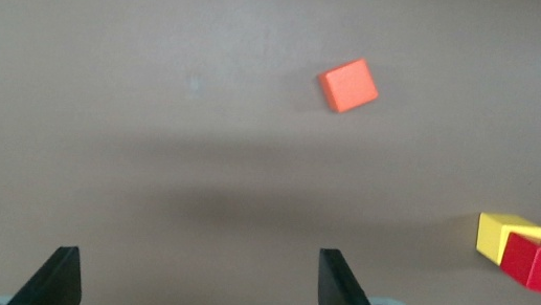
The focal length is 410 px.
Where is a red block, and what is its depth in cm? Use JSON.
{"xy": [528, 259], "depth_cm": 44.3}
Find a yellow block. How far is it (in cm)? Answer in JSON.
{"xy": [496, 225], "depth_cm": 49.8}
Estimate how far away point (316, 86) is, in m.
0.523
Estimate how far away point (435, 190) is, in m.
0.528
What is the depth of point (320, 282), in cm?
14.5
